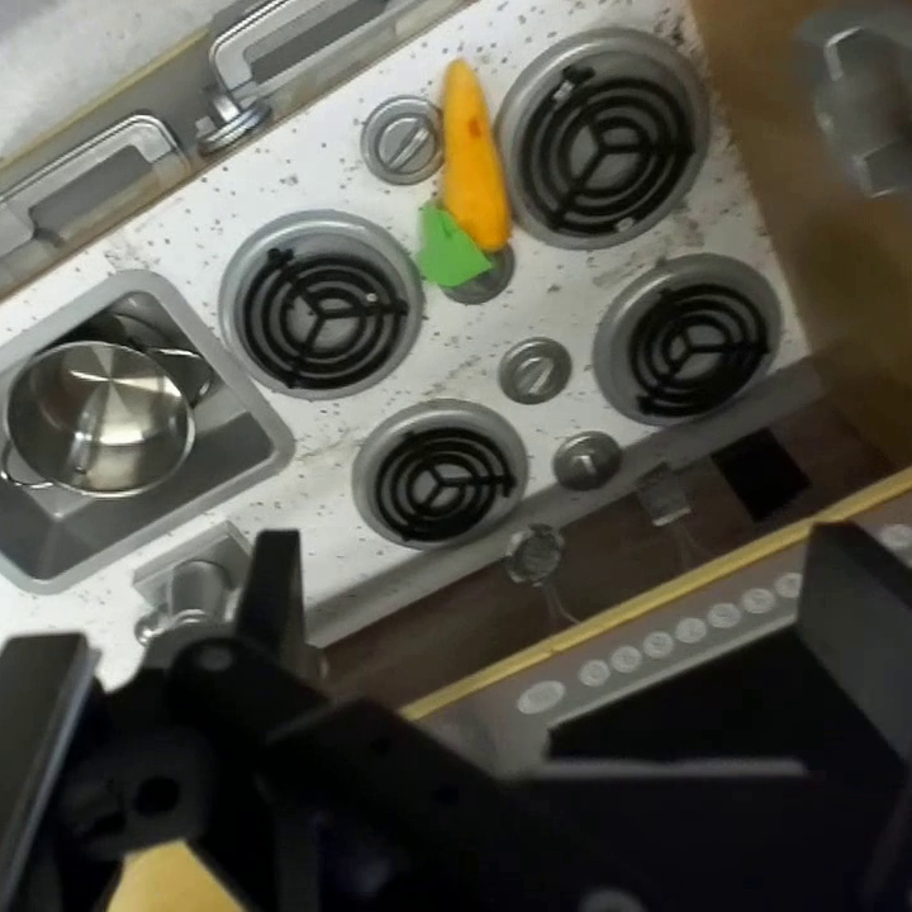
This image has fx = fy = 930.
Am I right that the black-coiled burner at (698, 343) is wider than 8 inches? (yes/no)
No

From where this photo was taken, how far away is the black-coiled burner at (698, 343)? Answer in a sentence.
The depth is 24.7 inches.

